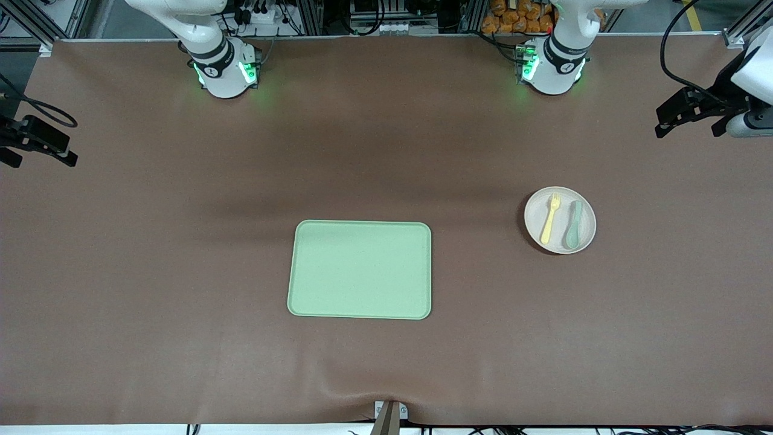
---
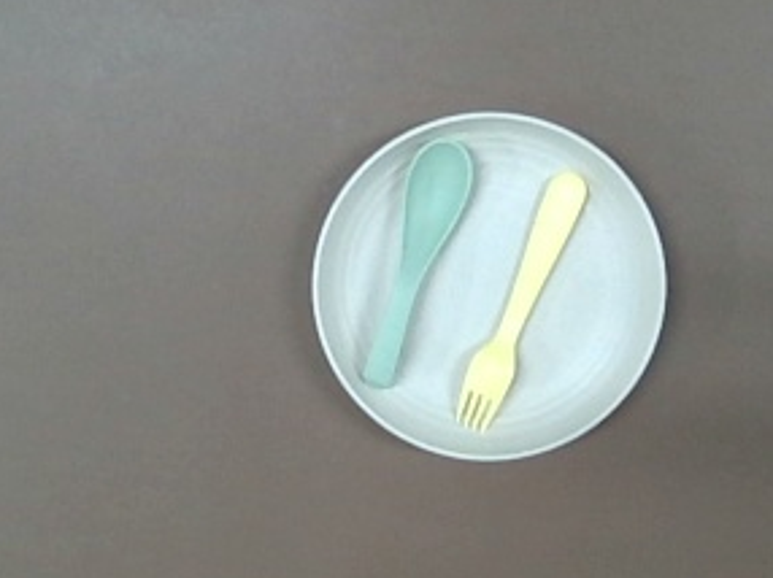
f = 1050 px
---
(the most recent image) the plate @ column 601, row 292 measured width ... 20.2 cm.
